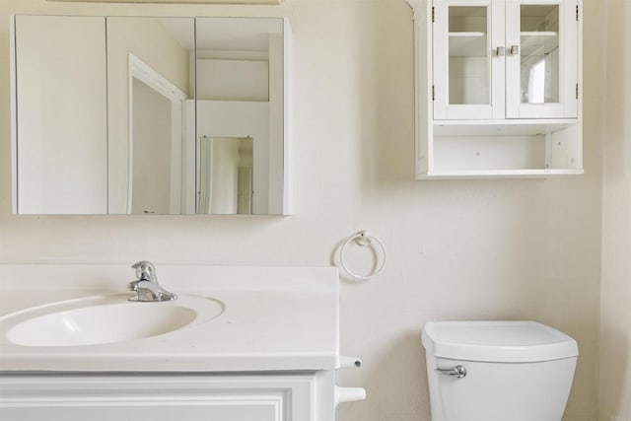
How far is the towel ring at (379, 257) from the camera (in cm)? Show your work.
Endpoints: (361, 230), (361, 280)
True size ≈ 15.5 cm
Size in pixels = 280 - 230 = 50 px
Focal length ≈ 450 px
Distance from the camera = focal length × true size / size in pixels = 450 × 15.5 / 50 = 139.5 cm
